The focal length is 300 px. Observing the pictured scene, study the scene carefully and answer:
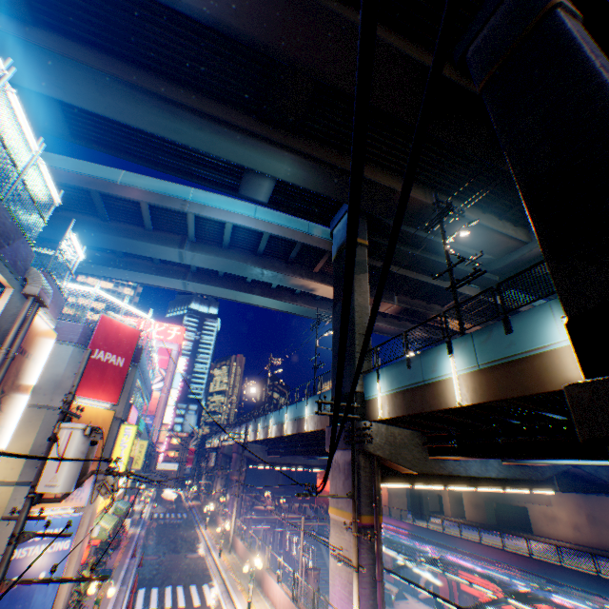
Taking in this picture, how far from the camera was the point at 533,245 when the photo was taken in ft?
80.7

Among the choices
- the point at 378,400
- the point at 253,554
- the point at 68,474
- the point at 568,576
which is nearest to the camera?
the point at 68,474

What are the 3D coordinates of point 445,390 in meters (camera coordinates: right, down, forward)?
(5.59, 3.40, 12.04)

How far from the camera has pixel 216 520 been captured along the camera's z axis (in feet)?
122

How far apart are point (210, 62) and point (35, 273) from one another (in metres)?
13.9

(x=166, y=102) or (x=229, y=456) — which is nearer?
(x=166, y=102)

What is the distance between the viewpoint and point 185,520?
126ft

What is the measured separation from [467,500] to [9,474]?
64.8 metres

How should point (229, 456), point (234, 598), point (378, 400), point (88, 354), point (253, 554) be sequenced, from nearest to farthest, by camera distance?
point (88, 354) < point (378, 400) < point (234, 598) < point (253, 554) < point (229, 456)

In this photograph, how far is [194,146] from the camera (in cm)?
1900

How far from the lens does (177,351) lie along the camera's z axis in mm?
66062

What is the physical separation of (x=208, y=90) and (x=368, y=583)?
26.4m

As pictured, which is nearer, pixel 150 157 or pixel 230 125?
pixel 230 125

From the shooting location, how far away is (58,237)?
1027 inches

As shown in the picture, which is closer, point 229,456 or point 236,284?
point 236,284

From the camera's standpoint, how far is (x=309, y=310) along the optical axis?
35906 millimetres

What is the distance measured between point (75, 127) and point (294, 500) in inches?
2562

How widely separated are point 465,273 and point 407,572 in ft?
121

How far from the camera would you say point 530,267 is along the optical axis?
384 inches

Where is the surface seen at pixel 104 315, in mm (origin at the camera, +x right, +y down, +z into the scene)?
(-10885, 595, 16547)

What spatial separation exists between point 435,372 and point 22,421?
18.0 metres

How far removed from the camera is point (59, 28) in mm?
15367

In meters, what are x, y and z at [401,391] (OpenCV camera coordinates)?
(4.59, 4.14, 14.48)
